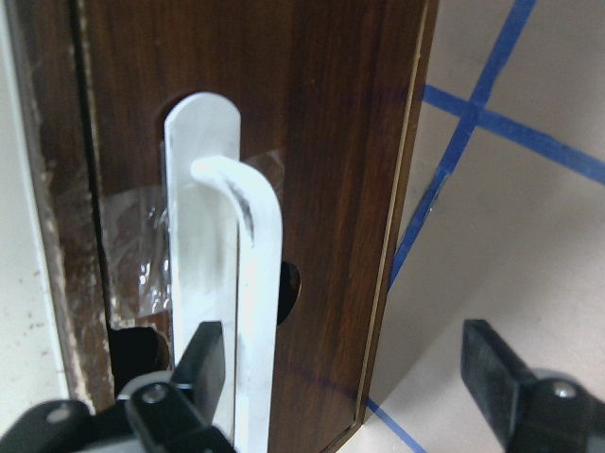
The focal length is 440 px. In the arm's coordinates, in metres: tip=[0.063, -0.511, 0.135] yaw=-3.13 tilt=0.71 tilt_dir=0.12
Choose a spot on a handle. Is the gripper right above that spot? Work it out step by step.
Handle: pixel (256, 284)
Going straight down, the gripper lands at: (483, 240)
Offset right in the picture ~ -0.015 m
Offset up in the picture ~ 0.023 m (measured parallel to the ground, though from here the point appears below the landing spot)
Picture right, in the arm's axes = (cos(yaw), sin(yaw)) = (cos(-3.13), sin(-3.13)) = (-1.000, -0.012)
Picture up, in the arm's axes = (-sin(yaw), cos(yaw)) = (0.012, -1.000)
Move = offset right * picture right + offset up * picture up = -0.015 * (-1.000, -0.012) + 0.023 * (0.012, -1.000) = (0.015, -0.023) m
New position = tip + move = (0.063, -0.511) + (0.015, -0.023) = (0.078, -0.534) m
Length of the move = sqrt(0.015**2 + (-0.023)**2) = 0.027 m
Lined up (within 0.02 m)? 0.027 >= 0.02, so no
